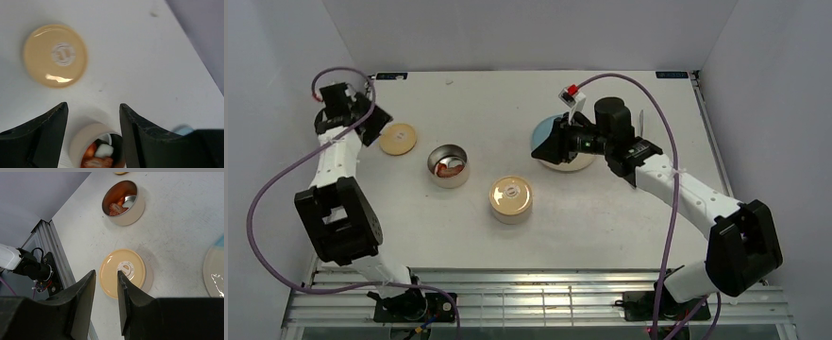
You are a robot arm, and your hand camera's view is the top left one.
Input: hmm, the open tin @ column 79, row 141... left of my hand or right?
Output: Left.
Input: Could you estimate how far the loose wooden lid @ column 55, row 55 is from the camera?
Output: Roughly 26.7 centimeters.
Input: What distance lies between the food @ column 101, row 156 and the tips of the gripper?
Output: Roughly 21.2 centimeters.
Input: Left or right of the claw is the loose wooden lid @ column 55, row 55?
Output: Left.
